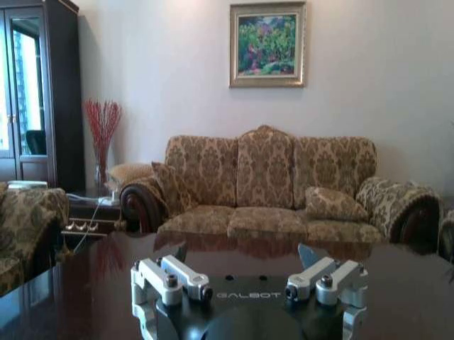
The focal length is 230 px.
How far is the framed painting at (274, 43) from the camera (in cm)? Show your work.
Actual size: about 81.5 cm
Edge pixels: (230, 43), (306, 43)
Size in pixels = 306 - 230 = 76 px
Distance from the camera = focal length * actual size / size in pixels = 230 * 81.5 / 76 = 246.6 cm
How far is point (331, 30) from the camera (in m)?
2.417
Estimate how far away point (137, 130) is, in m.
2.777
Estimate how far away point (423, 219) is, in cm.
153.4
